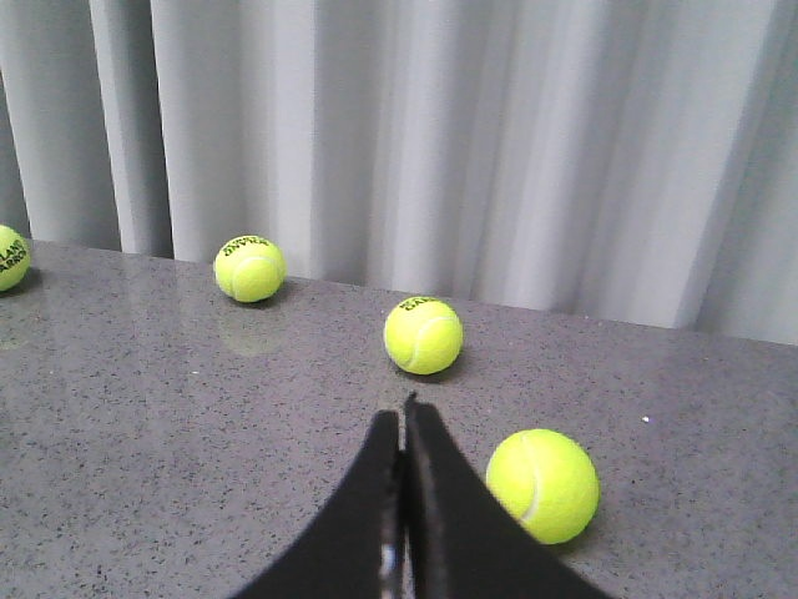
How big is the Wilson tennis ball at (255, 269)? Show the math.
Real size ≈ 6.7 cm
Opposite edges: (215, 269), (284, 269)
Size in pixels = 284 − 215 = 69 px
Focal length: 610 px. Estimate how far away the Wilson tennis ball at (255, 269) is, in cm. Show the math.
Distance = focal length × real size ÷ size in pixels = 610 × 6.7 ÷ 69 = 59.2 cm
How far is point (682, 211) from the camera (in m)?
0.61
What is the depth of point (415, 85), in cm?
59.9
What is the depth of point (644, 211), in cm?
63.3
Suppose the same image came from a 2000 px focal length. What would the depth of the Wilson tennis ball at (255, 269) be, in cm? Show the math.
Distance = focal length × real size ÷ size in pixels = 2000 × 6.7 ÷ 69 = 194.2 cm
